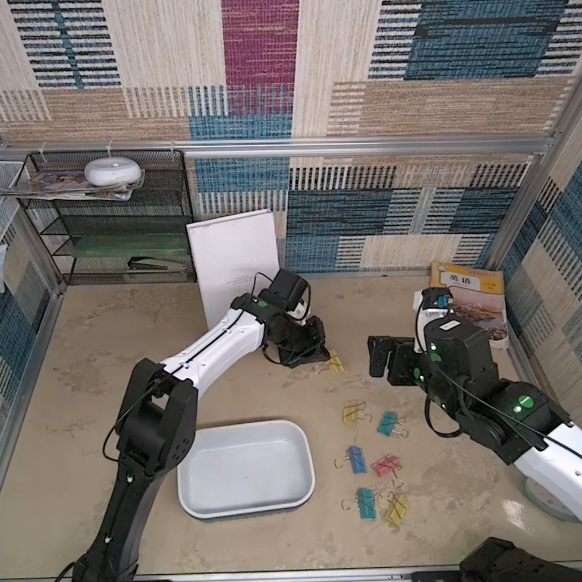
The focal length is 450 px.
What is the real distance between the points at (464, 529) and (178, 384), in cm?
61.9
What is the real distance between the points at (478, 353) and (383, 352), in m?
0.16
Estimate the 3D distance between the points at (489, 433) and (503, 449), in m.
0.03
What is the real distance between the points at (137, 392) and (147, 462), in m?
0.09
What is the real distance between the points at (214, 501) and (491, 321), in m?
0.78
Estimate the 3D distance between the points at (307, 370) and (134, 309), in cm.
47.3
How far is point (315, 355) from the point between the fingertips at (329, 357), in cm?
8.2
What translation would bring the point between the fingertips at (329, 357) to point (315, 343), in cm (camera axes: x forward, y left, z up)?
-9.0, 4.0, 3.3
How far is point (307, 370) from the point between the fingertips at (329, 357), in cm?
12.8
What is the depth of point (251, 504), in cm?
82.9
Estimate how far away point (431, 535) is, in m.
0.82
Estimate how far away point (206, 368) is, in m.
0.60
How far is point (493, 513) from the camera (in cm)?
85.4
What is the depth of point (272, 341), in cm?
81.7
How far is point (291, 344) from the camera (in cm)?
82.7
